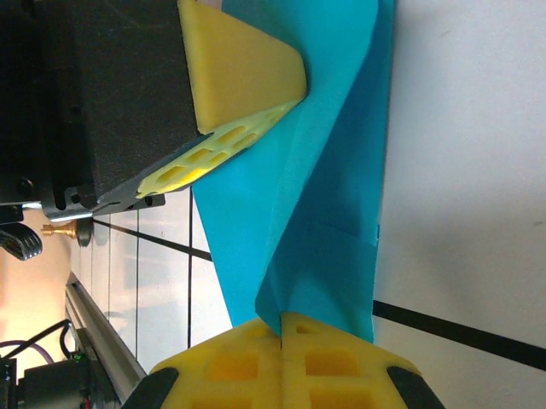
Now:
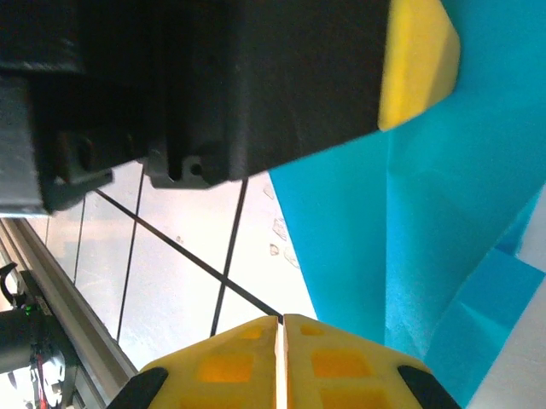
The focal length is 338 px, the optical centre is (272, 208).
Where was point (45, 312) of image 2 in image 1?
[92, 358]
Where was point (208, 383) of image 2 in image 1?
on the gripper
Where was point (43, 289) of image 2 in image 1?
[93, 340]
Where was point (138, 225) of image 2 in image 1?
[139, 239]
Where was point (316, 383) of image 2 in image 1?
on the gripper
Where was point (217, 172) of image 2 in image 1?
moved
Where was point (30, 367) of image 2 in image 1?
out of view
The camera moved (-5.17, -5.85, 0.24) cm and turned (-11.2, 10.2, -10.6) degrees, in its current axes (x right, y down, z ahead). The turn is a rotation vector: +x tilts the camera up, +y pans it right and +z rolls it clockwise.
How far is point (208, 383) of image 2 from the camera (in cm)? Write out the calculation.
Same point in image 1: it moves with the camera, so can't triangulate
Estimated depth ≈ 5.9 cm
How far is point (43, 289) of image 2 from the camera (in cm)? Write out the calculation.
Same point in image 1: (93, 340)
Lens distortion: small
With the camera's turn undone = (93, 340) rotated by (11.2, -10.2, 10.6) degrees = (1, 237)
Disparity in y = 237 - 289 = -52 px
Pixels from centre = 237 - 208 = 29 px
Depth = (focal length * move down - pixels from centre * move ahead) / disparity = (338 * (-5.85) - 29 * 0.24) / (-52) = (-1977.3 - 6.96) / (-52) = -1984.26 / (-52) = 38.2 cm
